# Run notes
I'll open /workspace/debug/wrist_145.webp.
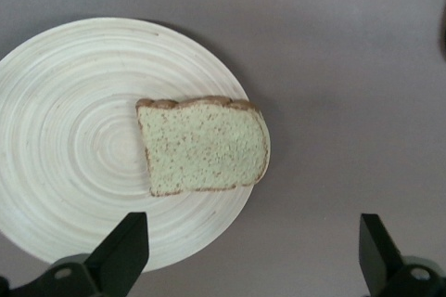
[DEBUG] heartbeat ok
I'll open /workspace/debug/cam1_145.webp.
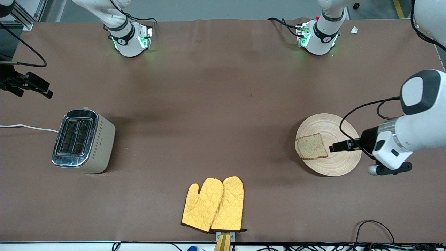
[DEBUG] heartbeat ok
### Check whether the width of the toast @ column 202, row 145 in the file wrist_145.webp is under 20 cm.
yes

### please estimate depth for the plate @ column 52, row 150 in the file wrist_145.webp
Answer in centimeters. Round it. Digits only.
40

